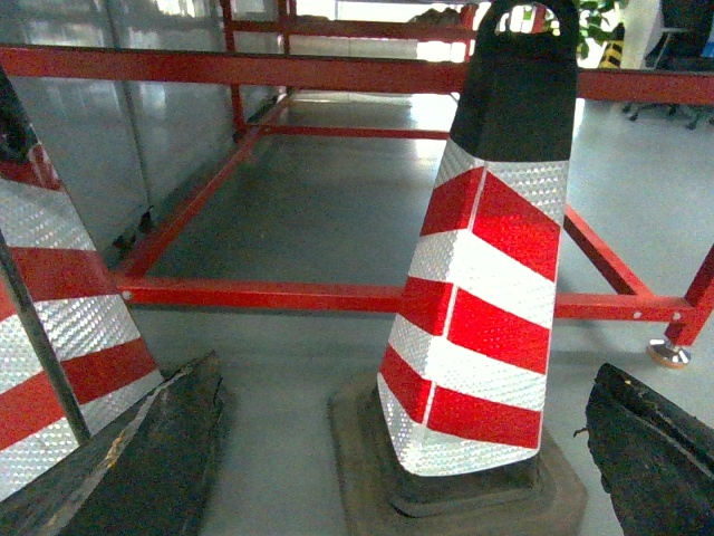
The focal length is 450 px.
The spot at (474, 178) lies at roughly 0.45 meters from the camera.
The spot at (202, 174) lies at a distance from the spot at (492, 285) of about 1.50 meters.
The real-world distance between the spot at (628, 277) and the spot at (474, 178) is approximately 0.73 meters.
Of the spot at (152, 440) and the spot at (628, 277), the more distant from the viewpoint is the spot at (628, 277).
